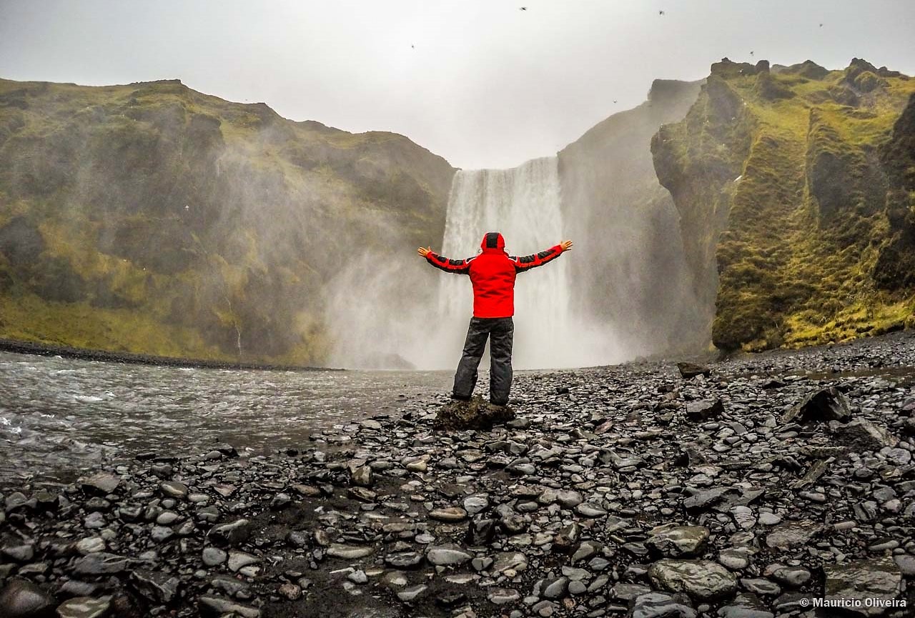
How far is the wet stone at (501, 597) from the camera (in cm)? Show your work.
Endpoints: (487, 594), (519, 598)
Actual size ≈ 23.3 cm
Size in the image = √((519 − 487)² + (598 − 594)²) = 32 px
Focal length ≈ 490 px
Distance = focal length × actual size / size in the image = 490 × 23.3 / 32 = 356.8 cm
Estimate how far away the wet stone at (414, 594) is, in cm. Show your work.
Endpoints: (398, 598), (428, 587)
Actual size ≈ 23.1 cm
Size in the image = √((428 − 398)² + (598 − 587)²) = 32 px
Distance = focal length × actual size / size in the image = 490 × 23.1 / 32 = 353.7 cm
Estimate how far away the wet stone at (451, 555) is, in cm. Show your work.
Endpoints: (425, 554), (471, 558)
Actual size ≈ 38.0 cm
Size in the image = √((471 − 425)² + (558 − 554)²) = 46 px
Distance = focal length × actual size / size in the image = 490 × 38.0 / 46 = 404.8 cm
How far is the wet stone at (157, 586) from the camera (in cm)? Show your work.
Endpoints: (129, 578), (177, 589)
Actual size ≈ 34.3 cm
Size in the image = √((177 − 129)² + (589 − 578)²) = 49 px
Distance = focal length × actual size / size in the image = 490 × 34.3 / 49 = 343.0 cm
